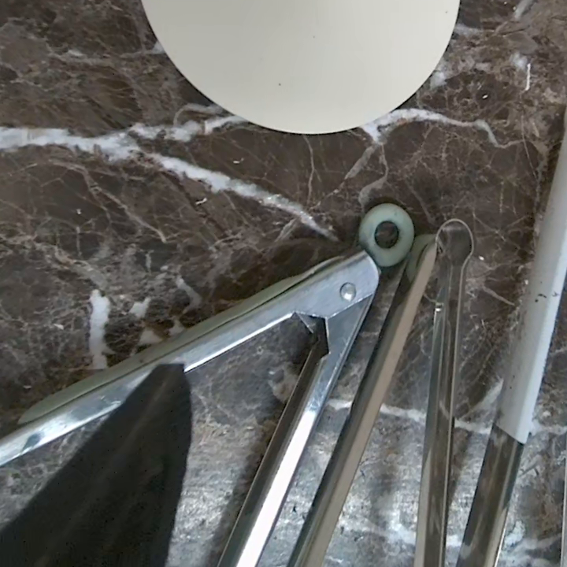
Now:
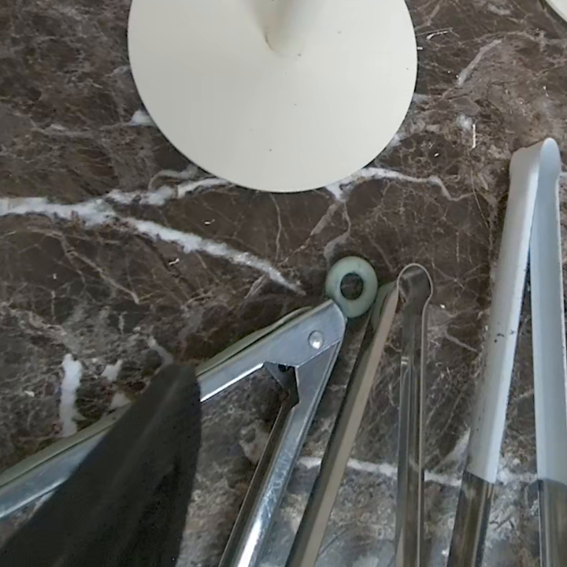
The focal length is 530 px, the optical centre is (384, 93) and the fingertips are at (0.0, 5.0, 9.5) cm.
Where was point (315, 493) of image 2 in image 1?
[345, 436]
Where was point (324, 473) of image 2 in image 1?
[354, 418]
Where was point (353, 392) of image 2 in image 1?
[387, 341]
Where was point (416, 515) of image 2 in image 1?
[444, 457]
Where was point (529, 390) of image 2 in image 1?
[566, 345]
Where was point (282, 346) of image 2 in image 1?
[312, 296]
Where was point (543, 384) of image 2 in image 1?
out of view
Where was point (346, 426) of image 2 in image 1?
[379, 374]
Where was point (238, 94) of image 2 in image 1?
[258, 22]
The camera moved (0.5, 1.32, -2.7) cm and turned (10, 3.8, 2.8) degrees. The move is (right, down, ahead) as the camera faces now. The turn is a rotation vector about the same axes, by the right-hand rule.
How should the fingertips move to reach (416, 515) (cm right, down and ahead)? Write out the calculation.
Same point in image 1: (444, 457)
Lens distortion: small
With the camera's turn undone = (444, 457) rotated by (-10, -3.8, -2.8) degrees = (438, 607)
Disparity in y = 607 − 515 = 92 px
Pixels from centre = 607 − 93 = 514 px
Depth = (focal length × move down − pixels from centre × move ahead) / disparity = (530 × 1.32 − 514 × (-2.7)) / 92 = (699.6 − (-1387.8)) / 92 = 2087.4 / 92 = 22.7 cm
Right of the camera ≈ 1.4 cm
Down from the camera ≈ 17.0 cm
From the fingertips = (right, down, depth) − fingertips = (1.4, 17.0, 22.7) − (0.0, 5.0, 9.5) = (1.4, 12.0, 13.2) cm
If I closed now, would that point be between the fingertips? no
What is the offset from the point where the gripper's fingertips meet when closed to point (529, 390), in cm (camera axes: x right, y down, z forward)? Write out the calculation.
Same point in image 1: (566, 345)
Lens distortion: small
With the camera's turn undone = (566, 345) rotated by (-10, -3.8, -2.8) degrees = (560, 453)
Disparity in y = 453 − 390 = 63 px
Pixels from centre = 453 − 93 = 360 px
Depth = (focal length × move down − pixels from centre × move ahead) / disparity = (530 × 1.32 − 360 × (-2.7)) / 63 = (699.6 − (-972)) / 63 = 1671.6 / 63 = 26.5 cm
Right of the camera ≈ 7.3 cm
Down from the camera ≈ 13.9 cm
From the fingertips = (right, down, depth) − fingertips = (7.3, 13.9, 26.5) − (0.0, 5.0, 9.5) = (7.3, 8.9, 17.0) cm
If I closed now, would that point be between the fingertips? no
